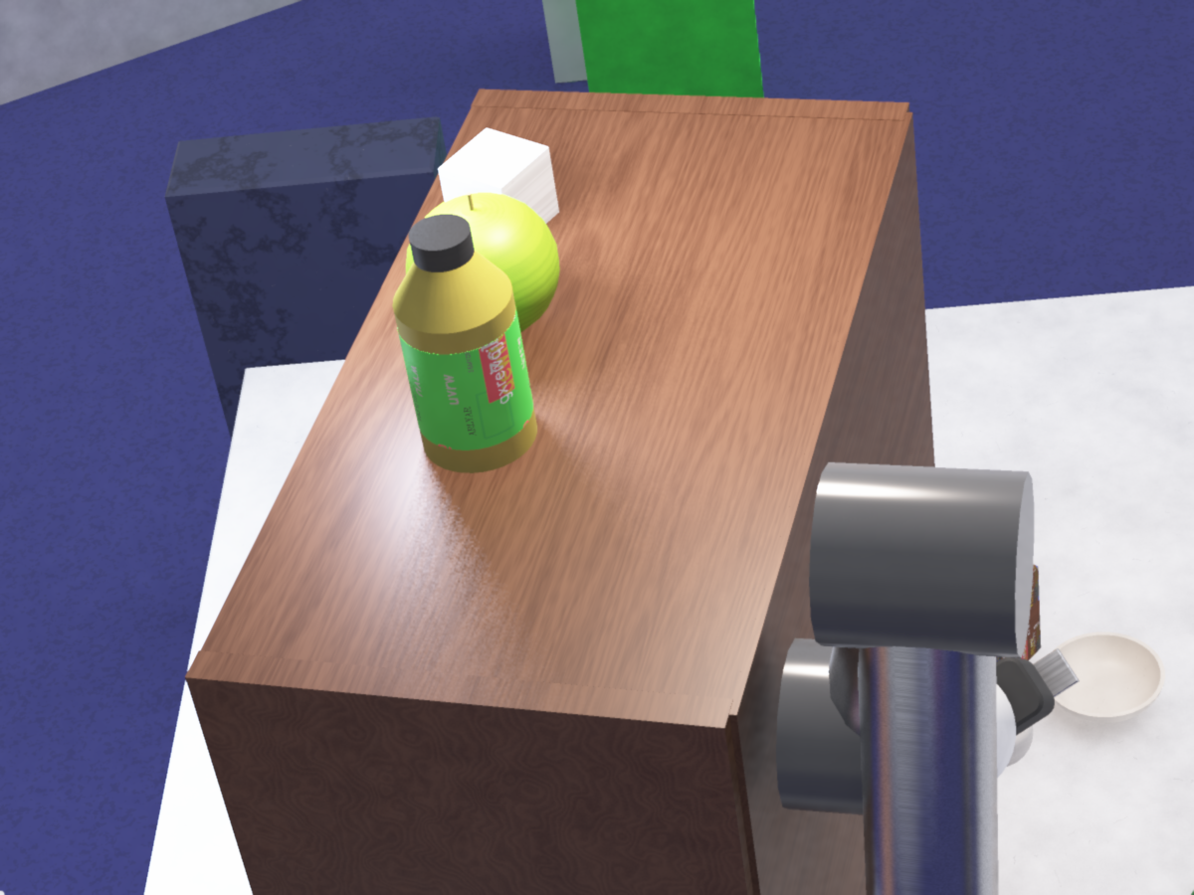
**What's the distance from my viewpoint to the point at (x=429, y=728)?**
~1.27 meters

**Estimate depth: the point at (x=1028, y=765).**
~1.86 meters

**How much distance separates the camera from the point at (x=385, y=390)?**
~1.44 meters

**Which is more close to camera, the bottle at (x=463, y=351) or the point at (x=49, y=670)?**
the bottle at (x=463, y=351)

**How far back from the lens is the point at (x=1028, y=648)?**
~1.93 meters

**Give me the range from the camera to the point at (x=593, y=646).**
~1.28 meters

**I want to know how far the point at (x=887, y=833) is from the camera.**
~1.23 meters

